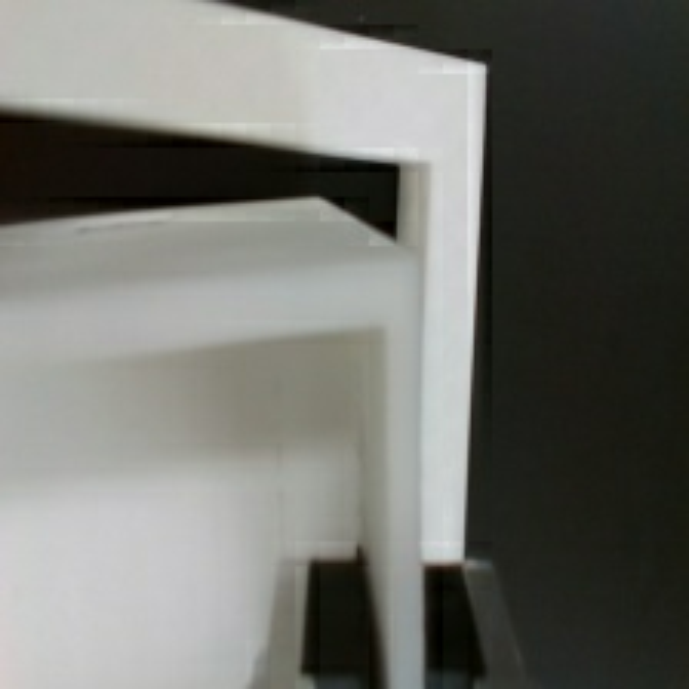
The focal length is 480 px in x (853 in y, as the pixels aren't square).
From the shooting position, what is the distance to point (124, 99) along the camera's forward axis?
0.140 m

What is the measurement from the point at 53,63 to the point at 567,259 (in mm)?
203

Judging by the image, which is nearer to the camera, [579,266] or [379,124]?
[379,124]

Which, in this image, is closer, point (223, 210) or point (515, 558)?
point (223, 210)

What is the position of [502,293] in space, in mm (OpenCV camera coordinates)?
(68, -11, 214)

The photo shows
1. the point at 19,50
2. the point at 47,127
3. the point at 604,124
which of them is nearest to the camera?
the point at 19,50

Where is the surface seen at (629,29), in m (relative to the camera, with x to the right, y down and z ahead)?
(0.126, -0.079, 0.220)

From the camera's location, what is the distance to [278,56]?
151 millimetres

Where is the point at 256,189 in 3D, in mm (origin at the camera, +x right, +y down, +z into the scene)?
(-34, -31, 180)

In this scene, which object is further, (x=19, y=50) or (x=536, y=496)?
(x=536, y=496)

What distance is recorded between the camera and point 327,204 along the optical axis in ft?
0.615

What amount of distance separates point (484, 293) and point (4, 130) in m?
0.181

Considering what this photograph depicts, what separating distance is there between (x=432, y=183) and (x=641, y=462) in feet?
0.510

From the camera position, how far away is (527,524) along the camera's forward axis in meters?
0.231

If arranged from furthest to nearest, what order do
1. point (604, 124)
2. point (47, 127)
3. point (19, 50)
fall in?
1. point (604, 124)
2. point (47, 127)
3. point (19, 50)

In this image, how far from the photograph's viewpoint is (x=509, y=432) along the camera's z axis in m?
0.223

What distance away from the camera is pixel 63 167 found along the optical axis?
162 mm

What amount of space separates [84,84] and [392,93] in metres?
0.093

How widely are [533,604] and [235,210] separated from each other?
0.570 ft

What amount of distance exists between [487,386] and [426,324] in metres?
0.057

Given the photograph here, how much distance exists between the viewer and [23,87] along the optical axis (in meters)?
0.133

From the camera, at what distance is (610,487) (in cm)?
24.2

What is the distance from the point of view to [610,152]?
22.3cm
